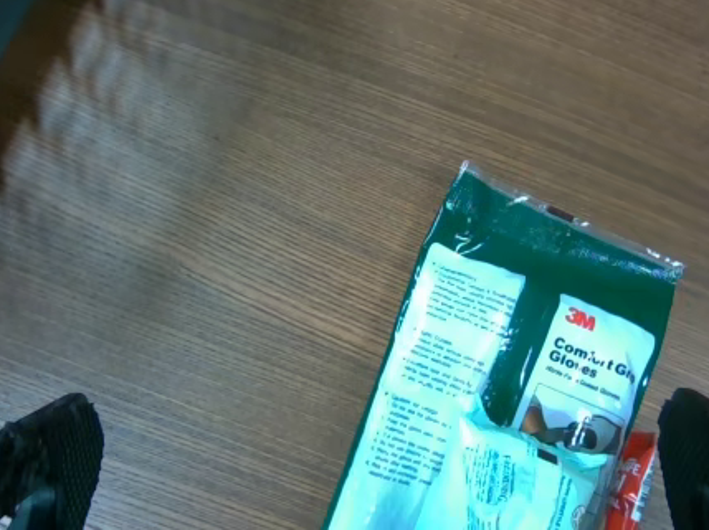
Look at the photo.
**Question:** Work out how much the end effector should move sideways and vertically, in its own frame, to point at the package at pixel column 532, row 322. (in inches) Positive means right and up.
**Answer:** (3.0, -3.4)

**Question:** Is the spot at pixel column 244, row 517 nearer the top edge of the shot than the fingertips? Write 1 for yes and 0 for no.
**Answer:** 0

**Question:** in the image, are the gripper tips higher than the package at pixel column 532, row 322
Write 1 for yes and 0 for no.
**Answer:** 0

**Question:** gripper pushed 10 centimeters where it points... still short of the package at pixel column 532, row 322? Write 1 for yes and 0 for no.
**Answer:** 1

